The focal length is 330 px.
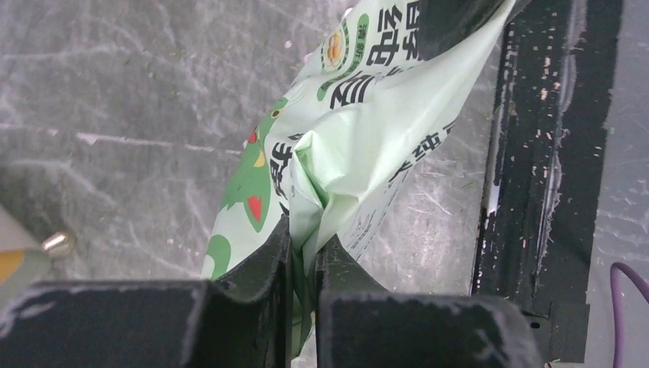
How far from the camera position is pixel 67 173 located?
340 mm

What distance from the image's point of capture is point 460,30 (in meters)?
0.103

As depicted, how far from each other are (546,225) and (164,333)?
404 mm

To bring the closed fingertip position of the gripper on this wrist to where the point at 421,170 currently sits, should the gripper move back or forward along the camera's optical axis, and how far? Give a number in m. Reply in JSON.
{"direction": "forward", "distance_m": 0.199}

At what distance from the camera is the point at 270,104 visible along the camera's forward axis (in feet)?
1.121

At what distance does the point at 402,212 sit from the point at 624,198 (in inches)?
9.39

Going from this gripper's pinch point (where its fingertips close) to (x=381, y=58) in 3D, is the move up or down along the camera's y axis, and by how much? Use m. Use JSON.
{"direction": "up", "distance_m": 0.072}

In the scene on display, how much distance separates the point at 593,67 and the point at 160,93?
17.84 inches

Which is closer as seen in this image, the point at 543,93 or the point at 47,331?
the point at 47,331

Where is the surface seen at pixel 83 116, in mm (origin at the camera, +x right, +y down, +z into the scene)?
(-249, -72, 339)

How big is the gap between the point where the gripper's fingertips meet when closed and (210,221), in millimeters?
227

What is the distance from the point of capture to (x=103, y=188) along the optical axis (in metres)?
0.342

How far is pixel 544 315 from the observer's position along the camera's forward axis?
347 millimetres

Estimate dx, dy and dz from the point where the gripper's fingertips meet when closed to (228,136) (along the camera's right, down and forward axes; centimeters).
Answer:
(-9.3, -6.9, 19.3)

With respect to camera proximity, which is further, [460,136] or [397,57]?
[460,136]

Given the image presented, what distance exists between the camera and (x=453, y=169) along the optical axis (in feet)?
1.144

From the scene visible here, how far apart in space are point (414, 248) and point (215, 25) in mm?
311

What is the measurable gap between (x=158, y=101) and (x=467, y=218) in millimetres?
347

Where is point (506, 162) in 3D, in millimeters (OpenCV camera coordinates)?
(194, -25, 349)

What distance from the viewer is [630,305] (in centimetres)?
35.3

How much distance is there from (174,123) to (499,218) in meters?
0.356

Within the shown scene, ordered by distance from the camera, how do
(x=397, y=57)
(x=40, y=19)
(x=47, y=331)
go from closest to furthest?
(x=47, y=331), (x=397, y=57), (x=40, y=19)

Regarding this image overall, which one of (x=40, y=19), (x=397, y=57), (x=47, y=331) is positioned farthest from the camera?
(x=40, y=19)

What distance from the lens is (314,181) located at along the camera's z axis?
0.347ft

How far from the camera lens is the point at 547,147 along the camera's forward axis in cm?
34.8

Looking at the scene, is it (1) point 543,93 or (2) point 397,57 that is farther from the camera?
(1) point 543,93

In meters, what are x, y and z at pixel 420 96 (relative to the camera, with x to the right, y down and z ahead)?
(0.028, -0.026, 0.097)
